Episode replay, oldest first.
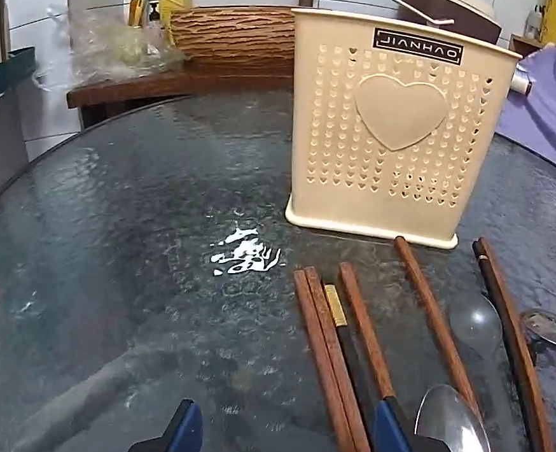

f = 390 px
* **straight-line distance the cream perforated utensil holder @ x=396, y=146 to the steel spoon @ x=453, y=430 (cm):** 17.4
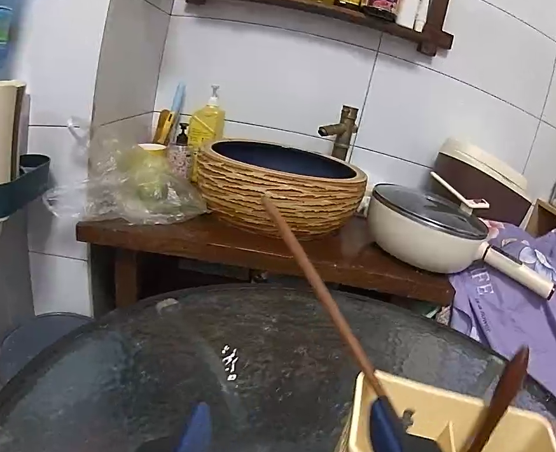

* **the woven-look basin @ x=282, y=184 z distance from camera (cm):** 72.0
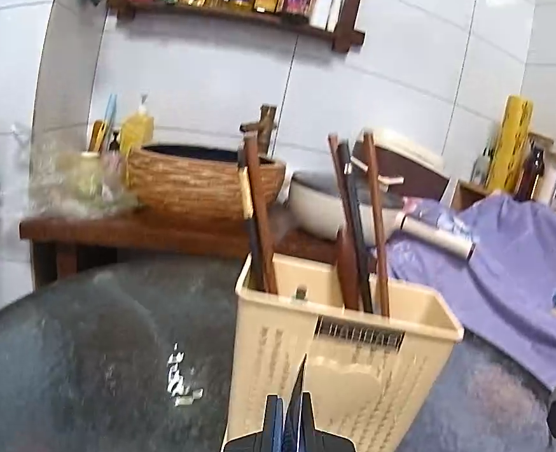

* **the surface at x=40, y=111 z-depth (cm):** 73.0
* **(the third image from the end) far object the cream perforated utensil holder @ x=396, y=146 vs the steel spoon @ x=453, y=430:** cream perforated utensil holder
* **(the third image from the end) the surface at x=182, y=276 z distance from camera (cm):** 24.1
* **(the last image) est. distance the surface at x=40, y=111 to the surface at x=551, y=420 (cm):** 94.7
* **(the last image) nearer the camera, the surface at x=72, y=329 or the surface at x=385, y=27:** surface at x=72, y=329
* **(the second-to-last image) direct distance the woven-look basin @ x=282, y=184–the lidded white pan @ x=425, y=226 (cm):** 29.0
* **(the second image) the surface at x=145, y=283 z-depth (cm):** 82.4
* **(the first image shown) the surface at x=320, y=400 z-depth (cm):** 16.9
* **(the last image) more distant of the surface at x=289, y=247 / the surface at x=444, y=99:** surface at x=444, y=99
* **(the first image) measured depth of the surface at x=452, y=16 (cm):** 87.2
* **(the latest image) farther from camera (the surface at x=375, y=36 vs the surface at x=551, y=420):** surface at x=375, y=36
